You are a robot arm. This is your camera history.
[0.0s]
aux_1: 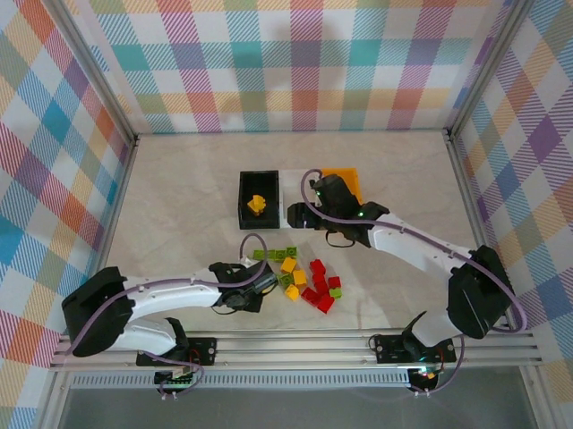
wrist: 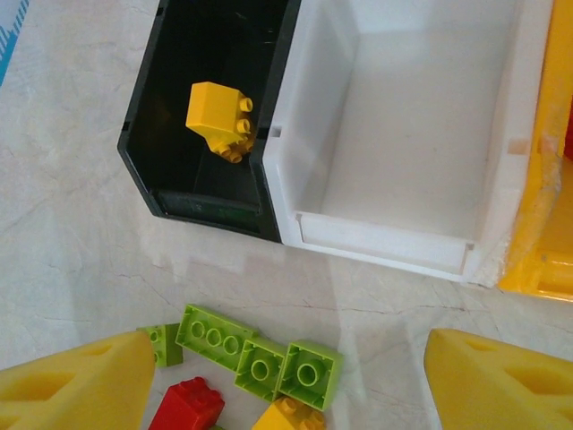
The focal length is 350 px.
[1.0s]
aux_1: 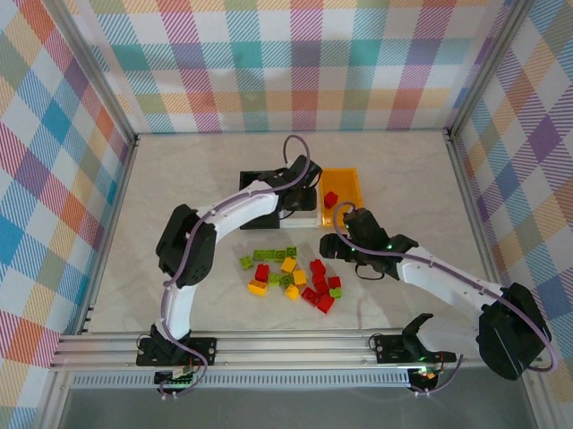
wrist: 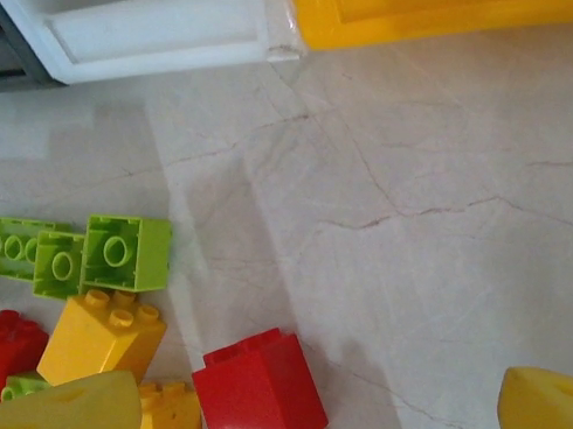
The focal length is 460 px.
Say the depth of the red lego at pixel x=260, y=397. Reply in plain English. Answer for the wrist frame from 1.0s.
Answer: It's roughly 0.159 m from the lens.
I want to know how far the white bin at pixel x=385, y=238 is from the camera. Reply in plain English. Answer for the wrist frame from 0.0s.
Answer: Looks like 0.191 m.
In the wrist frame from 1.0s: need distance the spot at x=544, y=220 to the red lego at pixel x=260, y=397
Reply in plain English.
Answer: Roughly 0.116 m.
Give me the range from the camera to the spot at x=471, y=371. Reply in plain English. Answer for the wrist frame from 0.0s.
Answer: It's roughly 0.072 m from the lens.
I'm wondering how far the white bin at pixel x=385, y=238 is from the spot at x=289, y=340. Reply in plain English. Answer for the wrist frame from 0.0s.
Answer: Straight line: 0.109 m.
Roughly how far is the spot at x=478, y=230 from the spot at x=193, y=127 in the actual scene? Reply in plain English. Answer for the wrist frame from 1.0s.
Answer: 0.134 m or so.
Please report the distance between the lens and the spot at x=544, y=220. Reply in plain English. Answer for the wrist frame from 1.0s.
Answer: It's about 0.153 m away.
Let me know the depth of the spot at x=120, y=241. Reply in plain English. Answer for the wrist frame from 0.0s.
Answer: Depth: 0.340 m.
